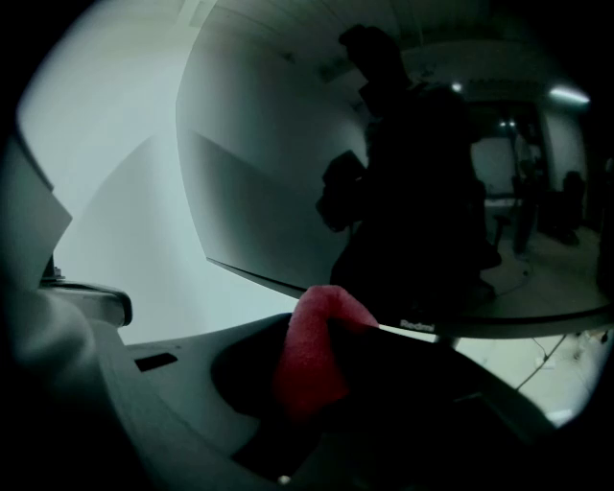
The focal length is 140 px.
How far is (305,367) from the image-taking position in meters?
0.06

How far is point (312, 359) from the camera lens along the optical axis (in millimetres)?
62

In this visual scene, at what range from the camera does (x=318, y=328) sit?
8.0cm

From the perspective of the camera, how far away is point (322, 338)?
0.08m

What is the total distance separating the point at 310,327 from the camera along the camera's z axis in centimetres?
7.9

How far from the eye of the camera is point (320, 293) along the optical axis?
0.329ft

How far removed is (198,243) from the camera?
572 mm
